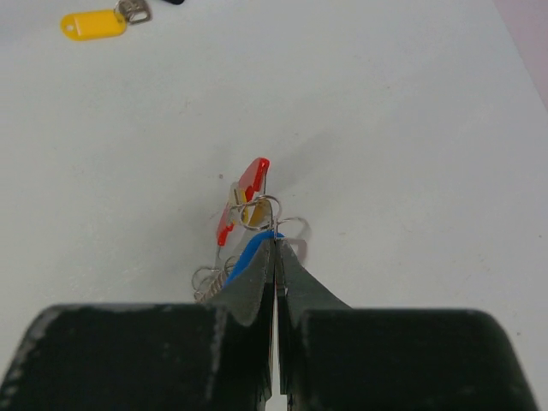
depth from camera for pixel (382,78)
Give it in centimetres. -> 37.0
How far does pixel (157,13) lie from the point of view of this shot? Give it in centimetres. -> 29.1
How far does pixel (492,170) sit from pixel (12,292)? Give it in centimetres. -> 50.9
Find the depth of pixel (86,288). Give it in centimetres. -> 25.6
Estimate the camera's range to pixel (78,318). Give it in centimetres. -> 3.4
